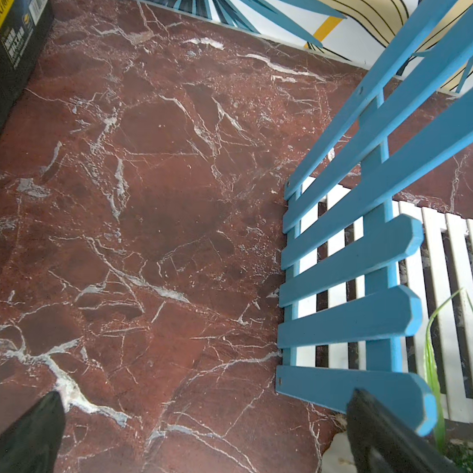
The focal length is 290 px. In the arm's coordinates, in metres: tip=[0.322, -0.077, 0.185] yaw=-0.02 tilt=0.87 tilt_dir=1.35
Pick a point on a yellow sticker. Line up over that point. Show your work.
Yellow sticker: at (2, 3)
Spot straight below the gripper: (161, 376)
Gap right in the image ≈ -0.162 m
Gap up in the image ≈ 0.290 m
Image right, in the arm's axes = (cos(yaw), sin(yaw)) = (cos(-0.02), sin(-0.02)) = (1.000, -0.020)
Image up, in the arm's axes = (-sin(yaw), cos(yaw)) = (0.020, 1.000)
Move = gap right · image right + gap up · image up = -0.162 · (1.000, -0.020) + 0.290 · (0.020, 1.000) = (-0.156, 0.293) m
Goal = tip + move = (0.322, -0.077) + (-0.156, 0.293) = (0.166, 0.216) m
Length of the move = √((-0.156)² + 0.293²) = 0.332 m
Lined up before the move (within 0.02 m)? 0.332 ≥ 0.02, so no
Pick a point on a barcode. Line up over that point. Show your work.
Barcode: at (39, 0)
Spot straight below the gripper: (161, 376)
Gap right in the image ≈ -0.152 m
Gap up in the image ≈ 0.353 m
Image right, in the arm's axes = (cos(yaw), sin(yaw)) = (cos(-0.02), sin(-0.02)) = (1.000, -0.020)
Image up, in the arm's axes = (-sin(yaw), cos(yaw)) = (0.020, 1.000)
Move = gap right · image right + gap up · image up = -0.152 · (1.000, -0.020) + 0.353 · (0.020, 1.000) = (-0.145, 0.356) m
Goal = tip + move = (0.322, -0.077) + (-0.145, 0.356) = (0.177, 0.279) m
Length of the move = √((-0.145)² + 0.356²) = 0.384 m
Lined up before the move (within 0.02 m)? 0.384 ≥ 0.02, so no
